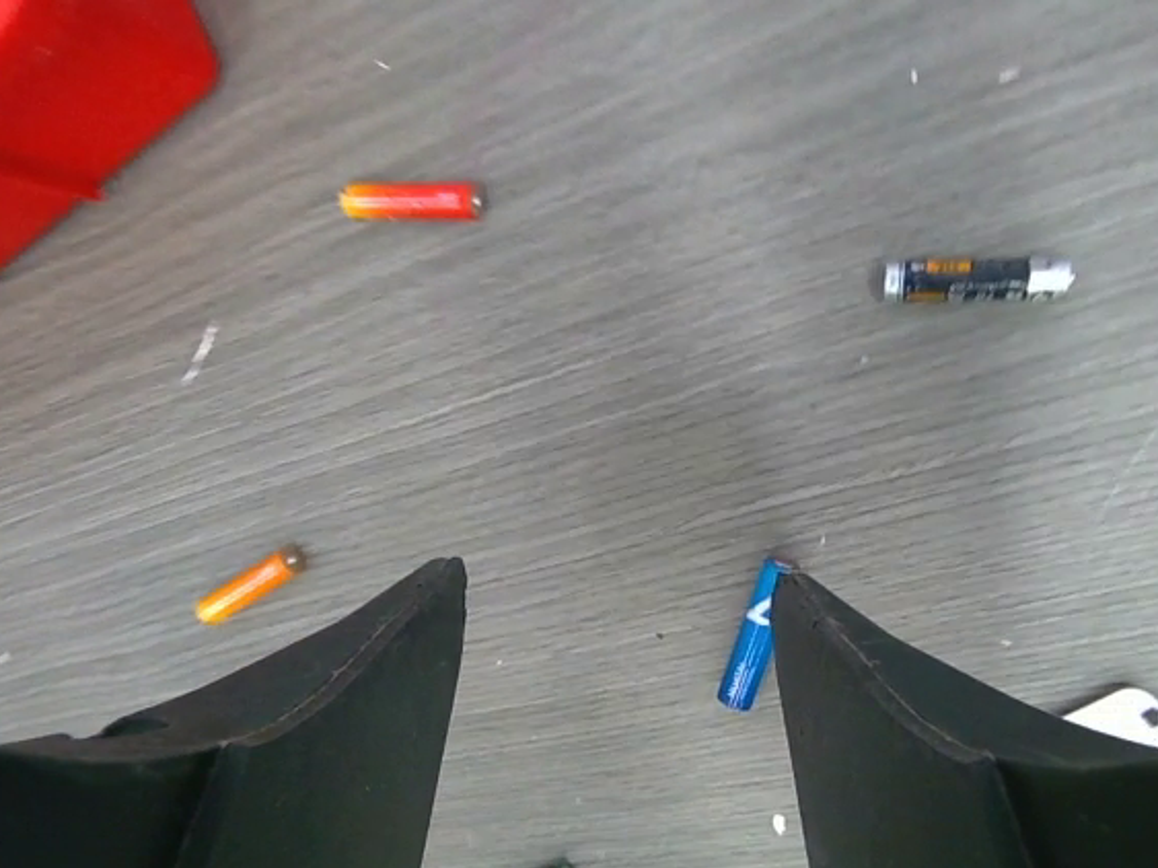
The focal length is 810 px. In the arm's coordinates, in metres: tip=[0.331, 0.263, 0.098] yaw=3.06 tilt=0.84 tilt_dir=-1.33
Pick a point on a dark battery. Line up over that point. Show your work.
Dark battery: pixel (926, 278)
Where the gripper would land: (715, 533)
Offset right in the image ≈ 0.054 m
Offset up in the image ≈ 0.066 m
Image right, in the arm's axes = (cos(yaw), sin(yaw)) = (cos(3.06), sin(3.06)) = (-0.997, 0.082)
Image up, in the arm's axes = (-sin(yaw), cos(yaw)) = (-0.082, -0.997)
Move = offset right × image right + offset up × image up = 0.054 × (-0.997, 0.082) + 0.066 × (-0.082, -0.997) = (-0.059, -0.061) m
Target = tip + move = (0.331, 0.263) + (-0.059, -0.061) = (0.272, 0.202) m
Length of the move = √((-0.059)² + (-0.061)²) = 0.085 m
Lined up already (within 0.02 m)? 0.085 ≥ 0.02, so no
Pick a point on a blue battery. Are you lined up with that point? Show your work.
Blue battery: pixel (753, 648)
Where the gripper would land: (715, 533)
Offset right in the image ≈ 0.013 m
Offset up in the image ≈ -0.030 m
Image right, in the arm's axes = (cos(yaw), sin(yaw)) = (cos(3.06), sin(3.06)) = (-0.997, 0.082)
Image up, in the arm's axes = (-sin(yaw), cos(yaw)) = (-0.082, -0.997)
Move = offset right × image right + offset up × image up = 0.013 × (-0.997, 0.082) + (-0.030) × (-0.082, -0.997) = (-0.011, 0.031) m
Target = tip + move = (0.331, 0.263) + (-0.011, 0.031) = (0.320, 0.294) m
Length of the move = √((-0.011)² + 0.031²) = 0.033 m
Lined up (within 0.02 m)? 0.033 ≥ 0.02, so no
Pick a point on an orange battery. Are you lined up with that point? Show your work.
Orange battery: pixel (282, 564)
Where the gripper would land: (715, 533)
Offset right in the image ≈ -0.138 m
Offset up in the image ≈ -0.016 m
Image right, in the arm's axes = (cos(yaw), sin(yaw)) = (cos(3.06), sin(3.06)) = (-0.997, 0.082)
Image up, in the arm's axes = (-sin(yaw), cos(yaw)) = (-0.082, -0.997)
Move = offset right × image right + offset up × image up = -0.138 × (-0.997, 0.082) + (-0.016) × (-0.082, -0.997) = (0.139, 0.005) m
Target = tip + move = (0.331, 0.263) + (0.139, 0.005) = (0.470, 0.268) m
Length of the move = √(0.139² + 0.005²) = 0.139 m
Lined up (within 0.02 m)? 0.139 ≥ 0.02, so no
